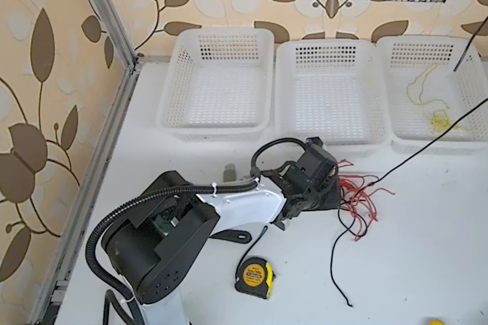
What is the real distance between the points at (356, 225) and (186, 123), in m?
0.500
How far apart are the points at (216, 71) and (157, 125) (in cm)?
29.3
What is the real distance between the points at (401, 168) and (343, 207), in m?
0.191
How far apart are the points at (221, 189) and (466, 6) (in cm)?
86.4
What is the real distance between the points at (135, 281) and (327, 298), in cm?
46.3
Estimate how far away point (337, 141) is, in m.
1.047
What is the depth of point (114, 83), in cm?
122.8
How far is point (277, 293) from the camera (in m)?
0.821
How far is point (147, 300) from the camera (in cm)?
46.7
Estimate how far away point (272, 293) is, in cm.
81.9
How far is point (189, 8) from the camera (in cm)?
112.4
